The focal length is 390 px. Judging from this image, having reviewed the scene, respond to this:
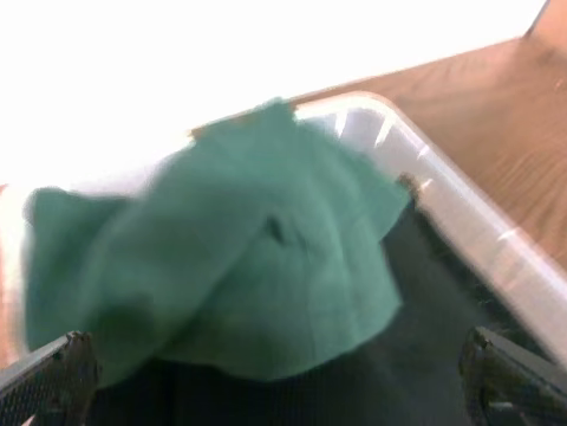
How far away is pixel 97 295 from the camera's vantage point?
161mm

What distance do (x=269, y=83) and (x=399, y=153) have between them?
0.846 feet

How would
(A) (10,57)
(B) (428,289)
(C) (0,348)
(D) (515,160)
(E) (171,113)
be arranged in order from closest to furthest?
(B) (428,289)
(C) (0,348)
(A) (10,57)
(E) (171,113)
(D) (515,160)

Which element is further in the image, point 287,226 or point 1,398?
point 287,226

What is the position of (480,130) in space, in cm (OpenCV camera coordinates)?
(26.7, -11.1, 52.8)

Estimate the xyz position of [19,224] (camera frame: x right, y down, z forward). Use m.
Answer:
(-0.144, 0.006, 0.202)

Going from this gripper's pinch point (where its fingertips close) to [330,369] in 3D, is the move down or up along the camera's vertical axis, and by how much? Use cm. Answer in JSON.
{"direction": "down", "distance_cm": 4.1}

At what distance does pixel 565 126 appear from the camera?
55.8 centimetres

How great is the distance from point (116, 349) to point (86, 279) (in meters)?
0.033

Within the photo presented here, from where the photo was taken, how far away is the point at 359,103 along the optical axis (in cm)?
31.3

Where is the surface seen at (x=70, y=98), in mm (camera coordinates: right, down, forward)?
(-214, -114, 375)

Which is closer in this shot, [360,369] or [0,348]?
[360,369]

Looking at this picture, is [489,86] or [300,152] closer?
[300,152]

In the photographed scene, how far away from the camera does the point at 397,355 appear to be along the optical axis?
0.627 ft

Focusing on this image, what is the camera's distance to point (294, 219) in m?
0.173

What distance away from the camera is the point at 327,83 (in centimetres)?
55.6

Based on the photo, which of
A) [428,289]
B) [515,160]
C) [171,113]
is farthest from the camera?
[515,160]

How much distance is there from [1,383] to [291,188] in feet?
0.431

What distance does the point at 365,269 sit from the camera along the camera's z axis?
0.187 metres

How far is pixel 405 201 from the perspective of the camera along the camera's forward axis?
20.7cm

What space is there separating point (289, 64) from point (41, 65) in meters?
0.281

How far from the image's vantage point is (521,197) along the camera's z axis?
45.6 cm

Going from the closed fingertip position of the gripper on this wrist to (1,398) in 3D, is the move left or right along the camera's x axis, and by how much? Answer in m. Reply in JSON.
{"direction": "left", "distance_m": 0.043}

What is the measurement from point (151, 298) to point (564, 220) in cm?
46.3

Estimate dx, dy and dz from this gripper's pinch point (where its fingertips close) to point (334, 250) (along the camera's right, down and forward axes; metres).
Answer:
(0.028, -0.017, 0.083)

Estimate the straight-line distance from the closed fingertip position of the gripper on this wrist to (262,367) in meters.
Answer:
0.091

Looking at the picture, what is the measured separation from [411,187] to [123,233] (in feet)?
0.670
